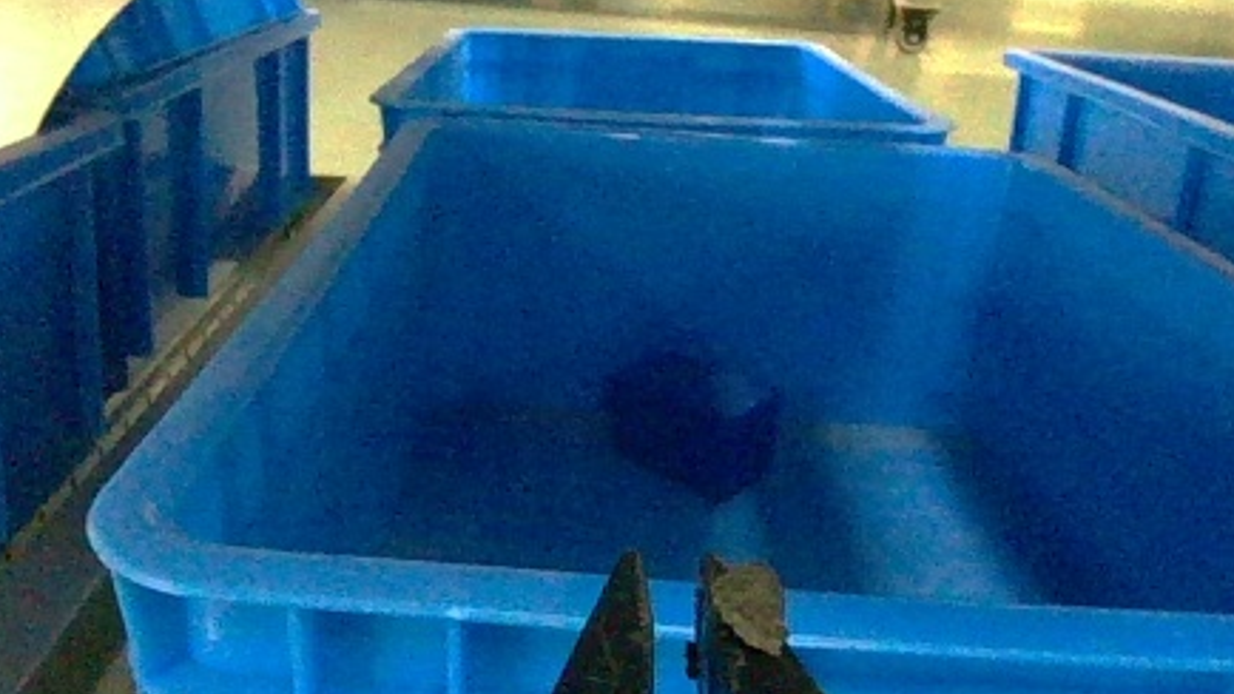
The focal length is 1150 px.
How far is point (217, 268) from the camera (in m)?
0.775
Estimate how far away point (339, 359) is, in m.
0.358
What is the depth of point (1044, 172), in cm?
54.0
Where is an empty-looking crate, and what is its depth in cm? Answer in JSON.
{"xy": [499, 72], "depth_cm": 100.0}
